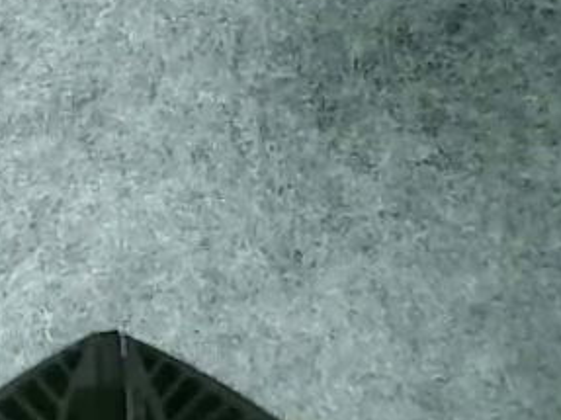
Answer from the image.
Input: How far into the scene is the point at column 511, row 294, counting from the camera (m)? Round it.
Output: 0.22
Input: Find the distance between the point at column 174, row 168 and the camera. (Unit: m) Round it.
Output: 0.22
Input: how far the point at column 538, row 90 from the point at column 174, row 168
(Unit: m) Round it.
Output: 0.09
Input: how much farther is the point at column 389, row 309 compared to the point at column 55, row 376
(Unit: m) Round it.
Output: 0.10
